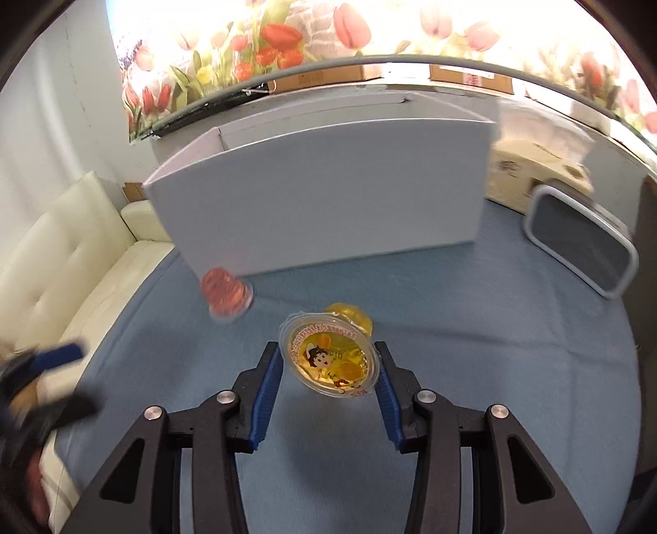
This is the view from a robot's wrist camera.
Prompt: What's the z-distance of the yellow jelly cup at <332, 355> from the camera? Round it. Say it as you would aloud.
Response: ten centimetres

Prompt: What's the z-distance of the white box at <320, 192> from the camera? Round it. Say it as you would aloud.
Response: eighteen centimetres

Prompt: What's the z-distance of the surface at <431, 290> from the camera? Round it. Say it as you would aloud.
Response: nineteen centimetres

Prompt: What's the z-distance of the surface at <382, 175> from the camera? Round it. Say it as you would aloud.
Response: seventeen centimetres

